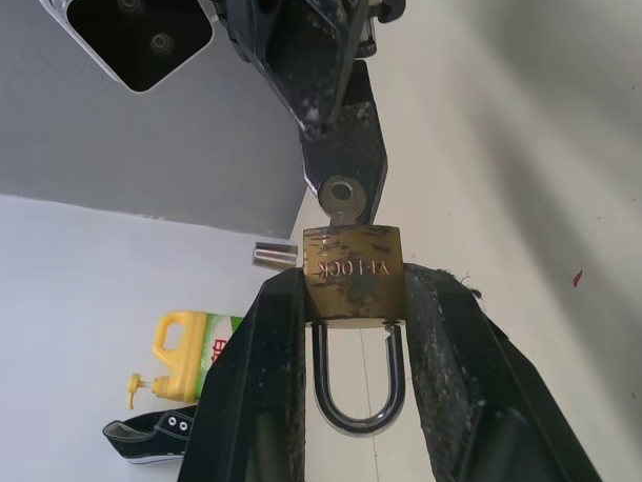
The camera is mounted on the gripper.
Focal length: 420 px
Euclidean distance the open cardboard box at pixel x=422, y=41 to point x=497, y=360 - Not in view
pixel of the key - x=343, y=195
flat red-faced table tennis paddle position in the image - No flat red-faced table tennis paddle in this image
